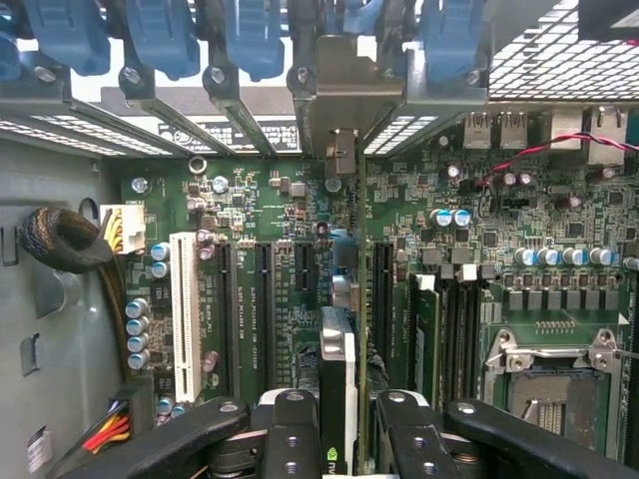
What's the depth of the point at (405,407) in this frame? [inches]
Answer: Approx. 4.0 in.
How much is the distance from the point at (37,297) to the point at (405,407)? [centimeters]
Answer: Approx. 14.4 cm.
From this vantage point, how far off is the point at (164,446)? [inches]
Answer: Approx. 3.2 in.
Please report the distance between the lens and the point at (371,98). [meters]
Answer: Approx. 0.097 m.
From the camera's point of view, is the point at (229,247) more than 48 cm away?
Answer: No.
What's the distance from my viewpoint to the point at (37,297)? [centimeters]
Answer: Approx. 15.2 cm.
